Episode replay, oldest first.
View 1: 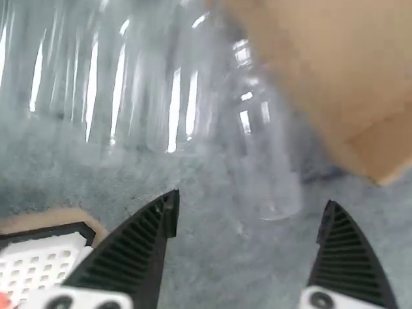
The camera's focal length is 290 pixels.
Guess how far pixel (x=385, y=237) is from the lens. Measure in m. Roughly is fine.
0.24 m
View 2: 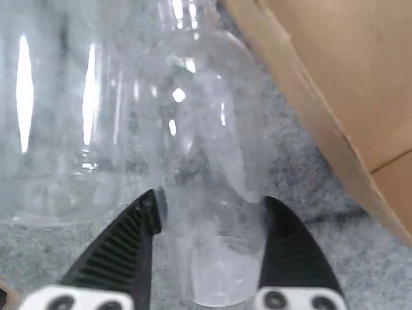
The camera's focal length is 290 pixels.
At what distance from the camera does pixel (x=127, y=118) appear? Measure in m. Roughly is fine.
0.12 m
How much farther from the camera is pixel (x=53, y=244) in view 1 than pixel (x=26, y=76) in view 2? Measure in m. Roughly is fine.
0.08 m
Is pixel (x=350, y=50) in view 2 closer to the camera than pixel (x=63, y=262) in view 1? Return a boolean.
true
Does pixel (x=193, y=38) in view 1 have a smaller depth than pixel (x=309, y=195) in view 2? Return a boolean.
false
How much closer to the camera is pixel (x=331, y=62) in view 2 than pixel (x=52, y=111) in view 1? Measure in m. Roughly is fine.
0.07 m
